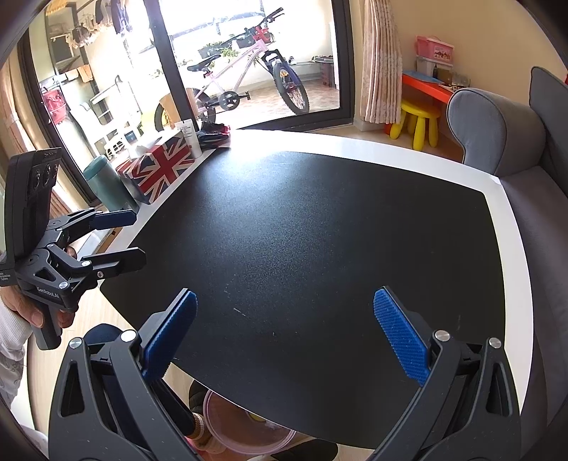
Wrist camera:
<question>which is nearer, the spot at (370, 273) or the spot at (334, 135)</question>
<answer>spot at (370, 273)</answer>
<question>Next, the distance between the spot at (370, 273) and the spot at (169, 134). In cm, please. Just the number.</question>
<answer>50.4</answer>
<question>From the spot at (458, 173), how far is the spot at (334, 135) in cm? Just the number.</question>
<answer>114.3</answer>
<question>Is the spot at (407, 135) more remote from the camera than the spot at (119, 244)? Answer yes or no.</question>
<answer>yes</answer>
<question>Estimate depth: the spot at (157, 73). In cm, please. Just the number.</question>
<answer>194.9</answer>
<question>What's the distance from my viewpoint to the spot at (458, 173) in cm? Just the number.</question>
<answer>34.7</answer>
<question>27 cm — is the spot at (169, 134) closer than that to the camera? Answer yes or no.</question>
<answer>no</answer>
